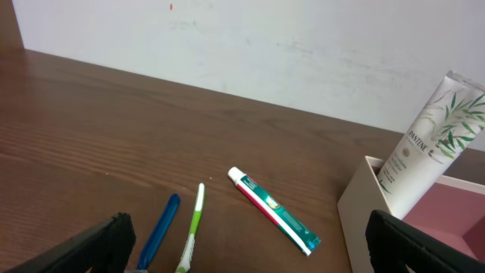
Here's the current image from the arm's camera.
Question: Aligning with the toothpaste tube at (301, 236). Lateral correction? Vertical correction?
Options: 6.7 cm left; 15.7 cm up | 6.7 cm right; 15.7 cm down | 6.7 cm right; 15.7 cm up | 6.7 cm left; 15.7 cm down
Answer: 6.7 cm right; 15.7 cm down

Question: Which way is the white cap from the fingertips, left or right, and how far in centimetres?
Answer: 1.0 cm left

Question: How far in the gripper's pointing direction does the white cap lie beyond the fingertips?
Options: 10.2 cm | 30.6 cm | 21.2 cm | 14.7 cm
Answer: 21.2 cm

Question: Forward distance along the gripper's axis, fingertips to the toothpaste tube at (301, 236)?
Options: 13.6 cm | 25.3 cm | 7.3 cm
Answer: 13.6 cm

